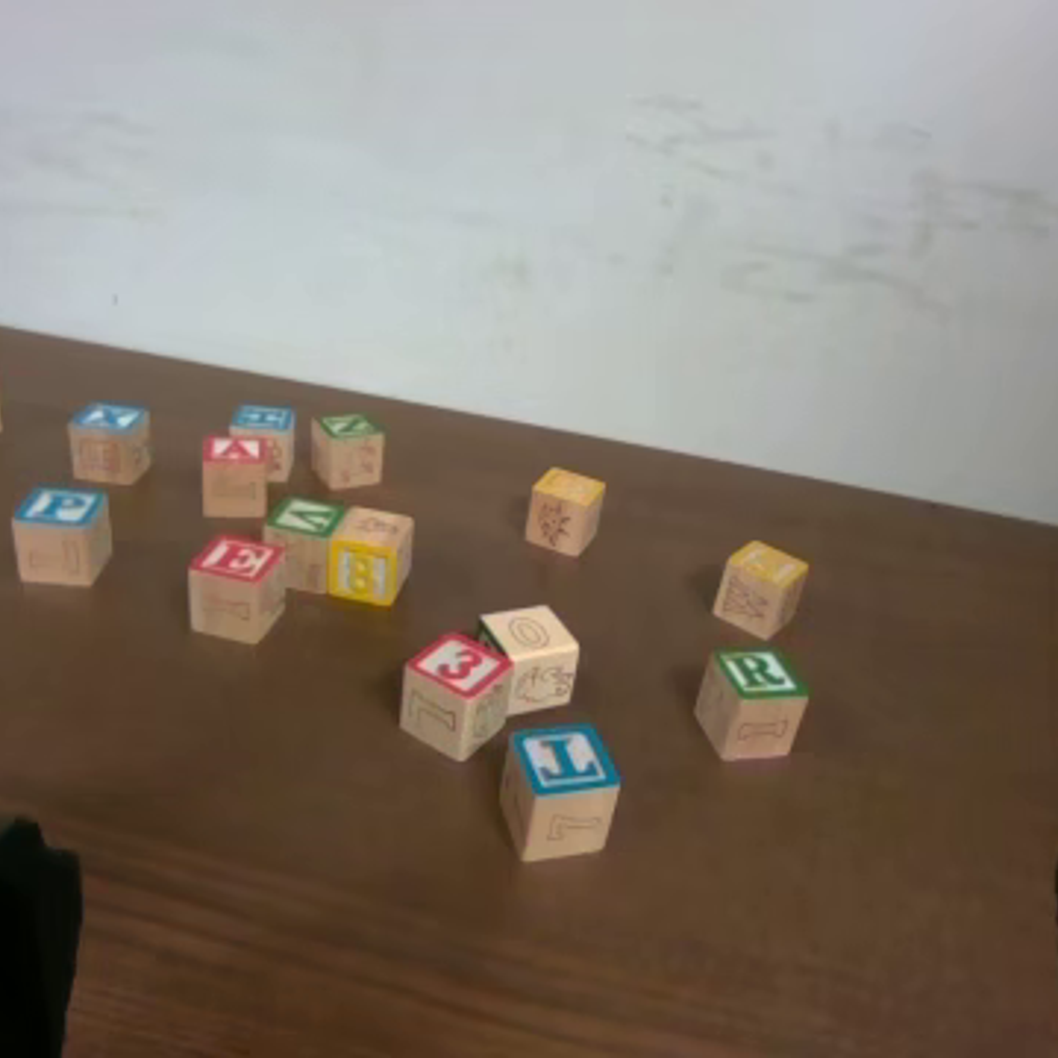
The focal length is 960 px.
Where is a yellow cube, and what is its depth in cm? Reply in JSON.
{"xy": [371, 545], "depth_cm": 41.9}
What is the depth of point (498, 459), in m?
0.582
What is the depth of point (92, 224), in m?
0.614
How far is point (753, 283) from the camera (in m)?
0.571
